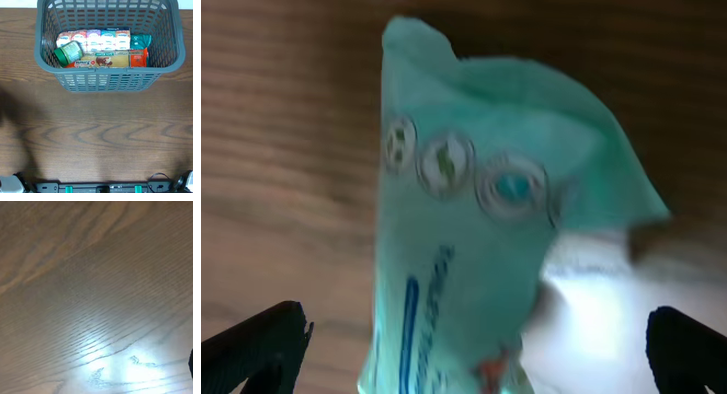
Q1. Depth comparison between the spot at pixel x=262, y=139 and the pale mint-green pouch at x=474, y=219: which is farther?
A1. The spot at pixel x=262, y=139

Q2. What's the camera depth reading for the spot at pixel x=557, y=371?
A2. 13 cm

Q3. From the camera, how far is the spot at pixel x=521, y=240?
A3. 7 cm

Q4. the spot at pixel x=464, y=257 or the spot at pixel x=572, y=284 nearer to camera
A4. The spot at pixel x=464, y=257

